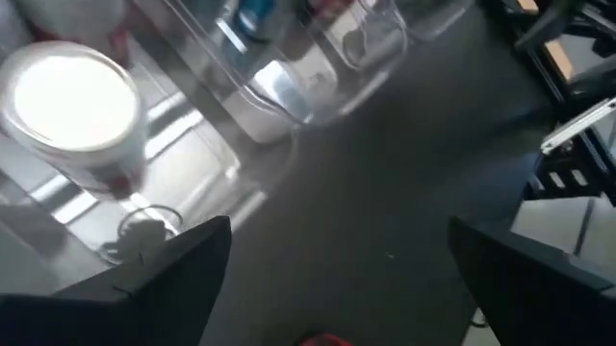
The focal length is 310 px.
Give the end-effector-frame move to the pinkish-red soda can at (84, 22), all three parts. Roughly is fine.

Left: 16cm, then up: 8cm, then forward: 12cm

